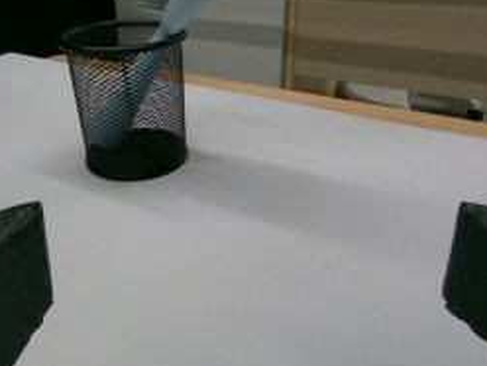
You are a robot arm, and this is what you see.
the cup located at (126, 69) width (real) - 0.08 m
